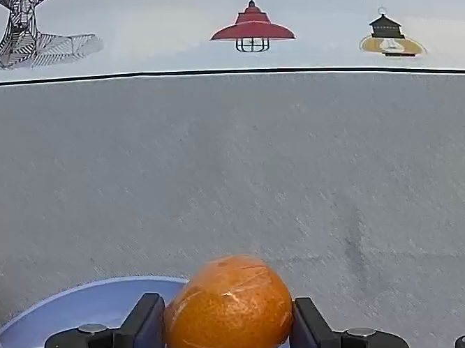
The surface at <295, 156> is 0.000m above the table.
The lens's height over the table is 0.261m.
